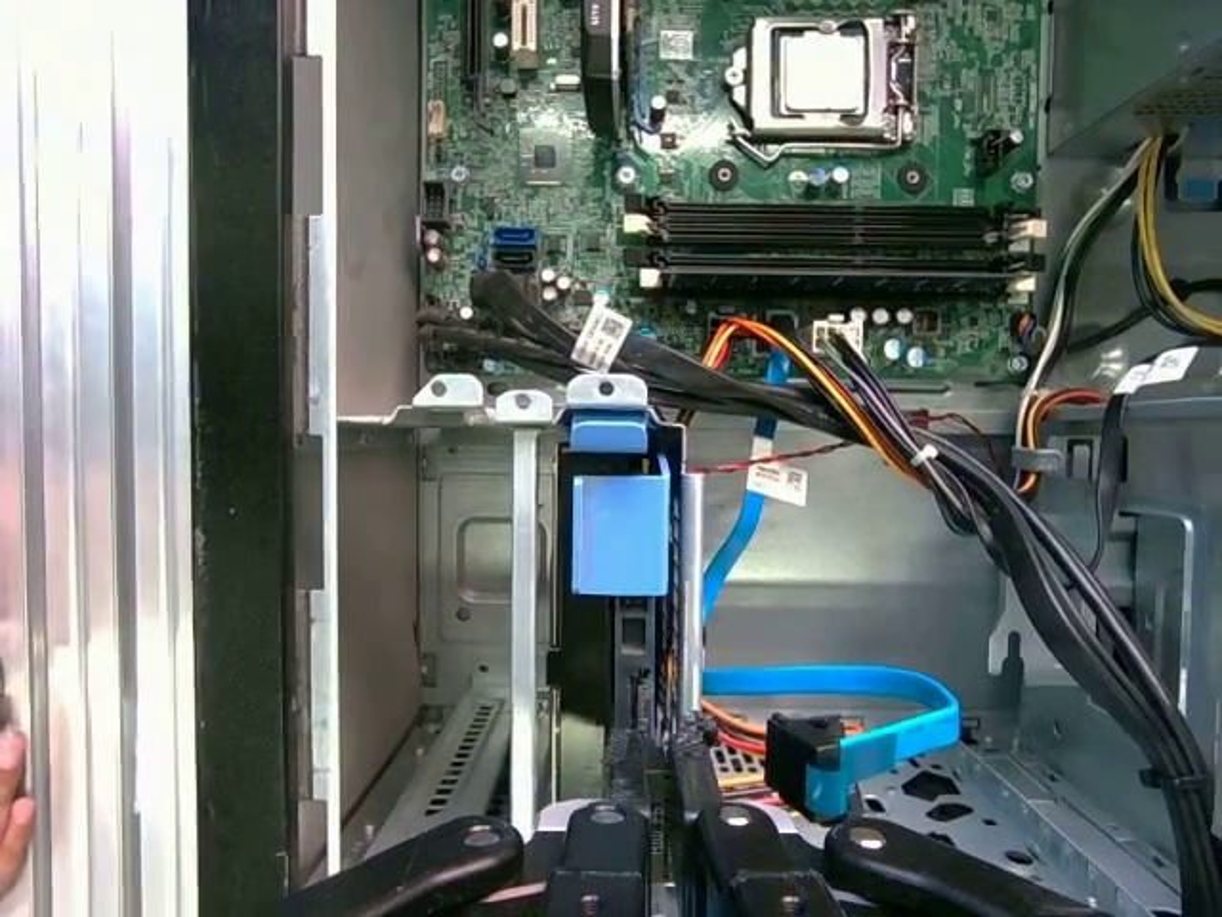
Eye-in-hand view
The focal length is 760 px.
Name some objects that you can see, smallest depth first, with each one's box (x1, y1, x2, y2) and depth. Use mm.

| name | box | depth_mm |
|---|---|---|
| blue flat cable | [703, 665, 960, 818] | 143 |
| blue plastic latch | [569, 409, 649, 455] | 159 |
| blue plastic latch | [571, 474, 670, 598] | 164 |
| black cable bundle | [420, 273, 1222, 917] | 207 |
| yellow cable | [735, 319, 922, 483] | 251 |
| blue flat cable | [703, 350, 789, 627] | 259 |
| yellow cable | [705, 321, 735, 367] | 267 |
| yellow cable | [1136, 138, 1222, 336] | 281 |
| green motherboard | [422, 0, 1043, 382] | 298 |

